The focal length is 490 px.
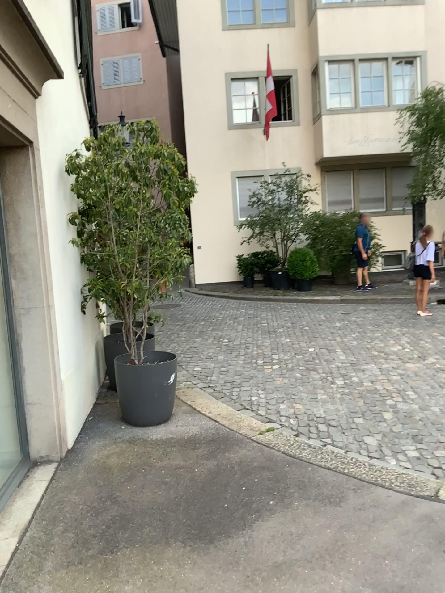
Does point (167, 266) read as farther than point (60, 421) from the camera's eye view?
Yes

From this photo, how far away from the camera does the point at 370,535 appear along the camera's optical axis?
8.12ft

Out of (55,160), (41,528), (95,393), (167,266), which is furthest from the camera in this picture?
(95,393)

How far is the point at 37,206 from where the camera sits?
3314mm

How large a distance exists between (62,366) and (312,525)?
204 centimetres

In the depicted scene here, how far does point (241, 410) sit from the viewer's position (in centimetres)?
442

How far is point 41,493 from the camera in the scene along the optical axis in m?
2.94

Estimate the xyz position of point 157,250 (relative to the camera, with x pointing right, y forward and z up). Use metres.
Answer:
(-0.56, 4.18, 0.38)

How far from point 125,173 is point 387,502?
3.12 m

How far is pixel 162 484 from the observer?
3.05 m

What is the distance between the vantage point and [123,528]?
2574mm

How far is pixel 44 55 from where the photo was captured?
329cm

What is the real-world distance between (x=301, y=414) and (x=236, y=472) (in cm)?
123

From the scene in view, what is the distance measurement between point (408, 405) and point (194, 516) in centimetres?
246

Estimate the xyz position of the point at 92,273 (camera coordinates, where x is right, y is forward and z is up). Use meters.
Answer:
(-1.25, 4.73, 0.21)

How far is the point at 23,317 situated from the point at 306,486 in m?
2.14

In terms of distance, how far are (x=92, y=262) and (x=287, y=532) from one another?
10.2ft

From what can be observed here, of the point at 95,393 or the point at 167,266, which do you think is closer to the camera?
the point at 167,266

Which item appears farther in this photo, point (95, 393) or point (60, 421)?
point (95, 393)

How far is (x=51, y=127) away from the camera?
373cm

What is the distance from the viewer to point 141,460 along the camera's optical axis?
3.39 meters

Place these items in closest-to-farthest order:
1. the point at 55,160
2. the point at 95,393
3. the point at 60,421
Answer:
the point at 60,421 → the point at 55,160 → the point at 95,393

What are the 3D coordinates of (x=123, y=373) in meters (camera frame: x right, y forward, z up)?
(-0.83, 4.05, -0.64)
